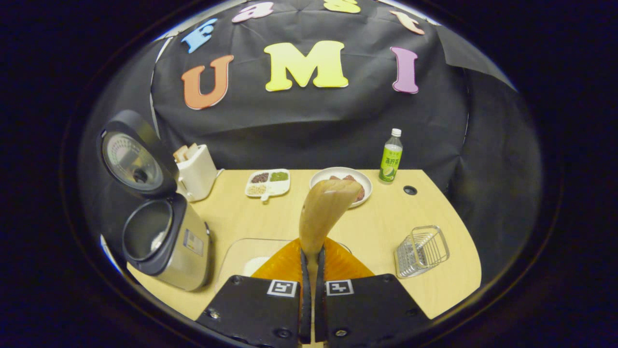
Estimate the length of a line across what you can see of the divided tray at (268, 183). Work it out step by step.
True span ~ 16.3 cm
Edge pixels: (245, 187), (290, 183)
Span in pixels = sqrt((290 - 245)**2 + (187 - 183)**2) = 45 px
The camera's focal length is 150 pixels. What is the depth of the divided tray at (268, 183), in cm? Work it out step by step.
Depth = focal length * true span / span in pixels = 150 * 16.3 / 45 = 54.3 cm
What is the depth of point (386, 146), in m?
0.461
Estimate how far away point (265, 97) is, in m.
0.560
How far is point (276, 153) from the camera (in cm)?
70.6
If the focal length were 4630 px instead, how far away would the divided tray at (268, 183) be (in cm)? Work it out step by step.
Depth = focal length * true span / span in pixels = 4630 * 16.3 / 45 = 1677.1 cm
